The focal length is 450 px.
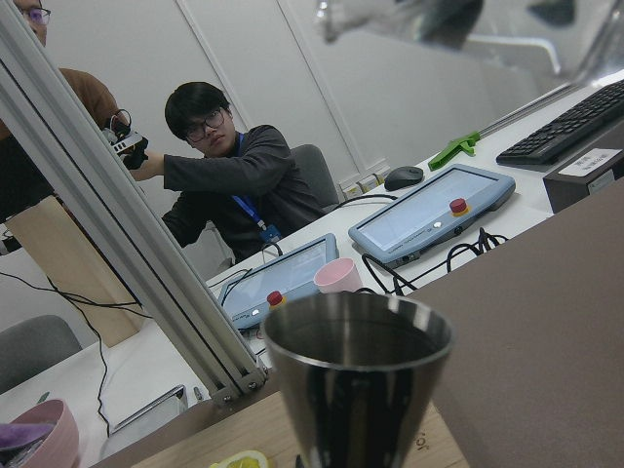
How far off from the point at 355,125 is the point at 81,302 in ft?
5.49

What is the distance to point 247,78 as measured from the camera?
2.22 meters

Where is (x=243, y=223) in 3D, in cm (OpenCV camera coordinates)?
(-22.2, -4.1, 145.6)

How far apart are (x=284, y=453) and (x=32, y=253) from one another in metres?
0.91

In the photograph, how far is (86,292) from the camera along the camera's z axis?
1108 mm

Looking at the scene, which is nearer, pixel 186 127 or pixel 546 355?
pixel 546 355

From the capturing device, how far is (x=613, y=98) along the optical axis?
915mm

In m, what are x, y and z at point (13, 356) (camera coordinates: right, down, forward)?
(-0.843, 0.338, 1.272)

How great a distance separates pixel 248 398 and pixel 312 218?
3.251 ft

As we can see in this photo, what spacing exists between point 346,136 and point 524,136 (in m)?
1.41

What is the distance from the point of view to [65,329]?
126.3 centimetres

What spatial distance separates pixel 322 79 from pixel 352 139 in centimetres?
34.4

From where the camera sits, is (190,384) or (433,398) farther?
(190,384)

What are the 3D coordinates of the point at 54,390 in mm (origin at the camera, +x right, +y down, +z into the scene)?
(-630, 375, 1101)

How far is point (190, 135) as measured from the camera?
1332mm

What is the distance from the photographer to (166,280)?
47.7 cm

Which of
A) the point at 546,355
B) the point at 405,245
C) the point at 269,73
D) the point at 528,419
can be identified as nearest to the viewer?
the point at 528,419

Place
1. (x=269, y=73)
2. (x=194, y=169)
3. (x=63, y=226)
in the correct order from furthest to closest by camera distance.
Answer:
1. (x=269, y=73)
2. (x=194, y=169)
3. (x=63, y=226)

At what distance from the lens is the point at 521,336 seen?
42.0 cm

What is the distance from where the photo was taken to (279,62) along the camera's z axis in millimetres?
2217

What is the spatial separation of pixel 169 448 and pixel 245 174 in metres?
0.89

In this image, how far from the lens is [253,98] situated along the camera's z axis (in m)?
2.25
